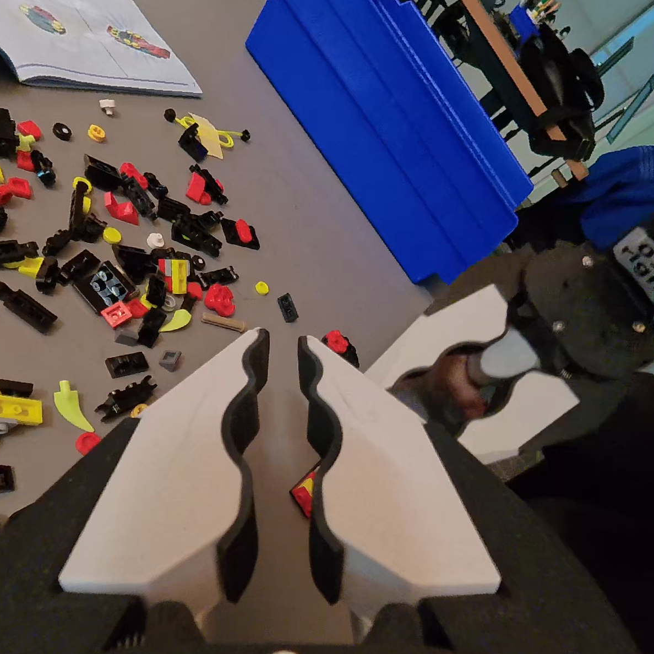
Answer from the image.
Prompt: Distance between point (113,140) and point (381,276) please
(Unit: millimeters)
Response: 231 millimeters

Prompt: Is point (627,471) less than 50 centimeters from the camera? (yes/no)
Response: yes

